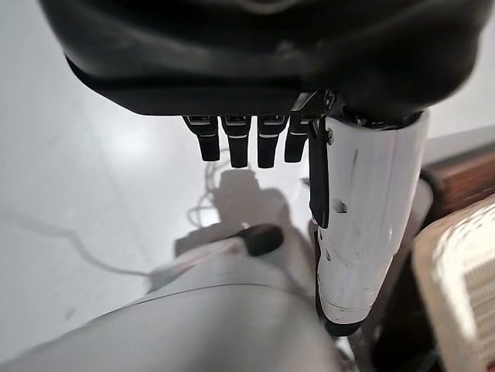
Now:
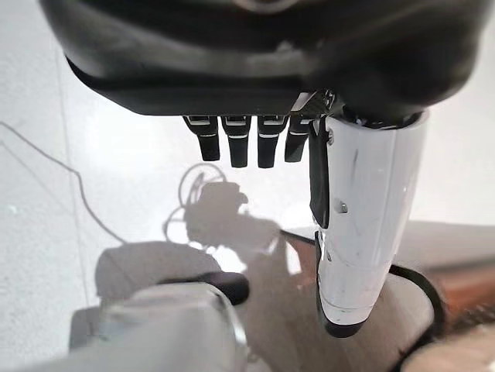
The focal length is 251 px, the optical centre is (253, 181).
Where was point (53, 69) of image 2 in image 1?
[69, 83]
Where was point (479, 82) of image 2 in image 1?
out of view
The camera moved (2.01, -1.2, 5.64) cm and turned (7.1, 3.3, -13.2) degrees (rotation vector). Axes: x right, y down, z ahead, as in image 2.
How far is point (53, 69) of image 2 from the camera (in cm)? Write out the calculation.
Same point in image 1: (69, 83)
Lens distortion: small
Corrected for the turn = (69, 83) rotated by (-7.1, -3.3, 13.2) degrees = (80, 74)
Disparity in x = 80 - 53 = 27 px
Pixels from centre = 80 - 253 = -173 px
Depth = (focal length · move right - pixels from centre · move ahead) / disparity = (251 · 2.01 - (-173) · 5.64) / 27 = (504.51 - (-975.72)) / 27 = 1480.23 / 27 = 54.8 cm
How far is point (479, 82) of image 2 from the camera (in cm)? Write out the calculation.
Same point in image 1: out of view, so can't triangulate
Depth ≈ 74.2 cm
